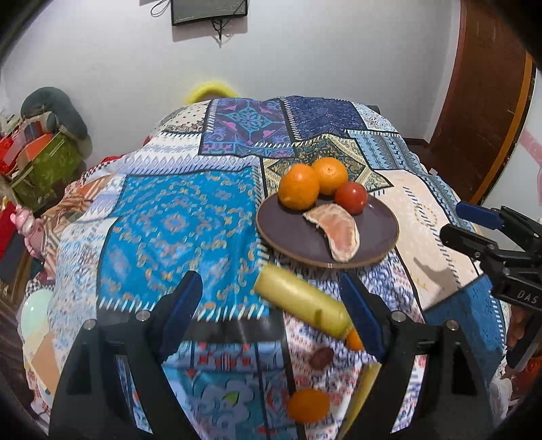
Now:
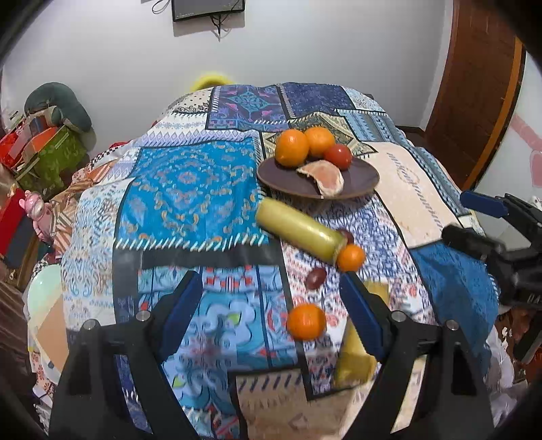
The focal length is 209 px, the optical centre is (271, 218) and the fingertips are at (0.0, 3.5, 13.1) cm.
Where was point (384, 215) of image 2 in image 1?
[401, 273]
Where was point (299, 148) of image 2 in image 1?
[307, 190]
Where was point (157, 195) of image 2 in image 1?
[139, 247]
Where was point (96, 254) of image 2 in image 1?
[79, 310]
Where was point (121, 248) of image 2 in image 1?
[104, 308]
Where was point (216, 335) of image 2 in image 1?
[213, 416]
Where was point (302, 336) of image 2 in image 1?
[303, 418]
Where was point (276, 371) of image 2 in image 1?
out of view
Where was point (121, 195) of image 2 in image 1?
[101, 243]
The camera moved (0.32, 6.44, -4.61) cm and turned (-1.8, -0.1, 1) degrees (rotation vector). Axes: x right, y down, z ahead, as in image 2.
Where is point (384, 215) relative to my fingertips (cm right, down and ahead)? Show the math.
Same point in image 1: (401, 273)
Lens distortion: too large to triangulate
Depth ~ 27.0 cm
Right of the camera ~ 16.4 cm
Down from the camera ~ -0.4 cm
Offset = (right, down, depth) - fingertips = (16.4, -0.4, 27.0) - (0.0, 3.5, 13.1) = (16.4, -3.9, 13.9) cm
Between the fingers? no
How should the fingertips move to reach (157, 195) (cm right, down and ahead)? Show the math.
Same point in image 1: (139, 247)
Lens distortion: too large to triangulate
Depth ~ 26.2 cm
Right of the camera ~ -16.2 cm
Down from the camera ~ -3.3 cm
Offset = (right, down, depth) - fingertips = (-16.2, -3.3, 26.2) - (0.0, 3.5, 13.1) = (-16.2, -6.8, 13.1) cm
Between the fingers? no
